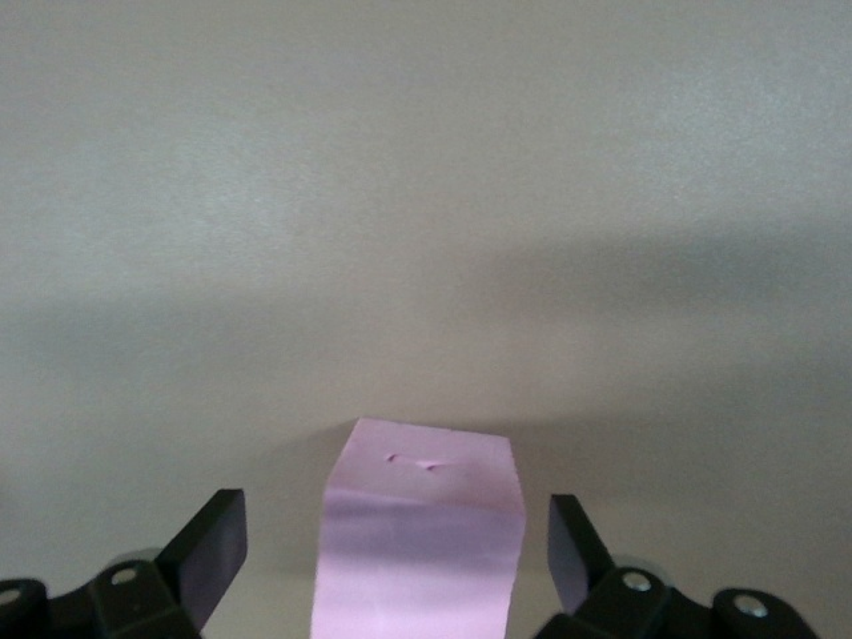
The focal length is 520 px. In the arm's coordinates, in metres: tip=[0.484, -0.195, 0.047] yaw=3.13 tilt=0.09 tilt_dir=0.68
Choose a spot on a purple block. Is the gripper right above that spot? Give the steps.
Purple block: at (421, 533)
Going straight down, the gripper lands at: (397, 520)
Error right in the picture ≈ 0.008 m
Error up in the picture ≈ -0.001 m
Picture right, in the arm's axes = (cos(yaw), sin(yaw)) = (cos(3.13), sin(3.13)) = (-1.000, 0.012)
Picture up, in the arm's axes = (-sin(yaw), cos(yaw)) = (-0.012, -1.000)
Move = error right × picture right + error up × picture up = 0.008 × (-1.000, 0.012) + (-0.001) × (-0.012, -1.000) = (-0.008, 0.001) m
New position = tip + move = (0.484, -0.195) + (-0.008, 0.001) = (0.476, -0.194) m
Length of the move = √((-0.008)² + 0.001²) = 0.008 m
Lined up (within 0.02 m)? 0.008 < 0.02, so yes
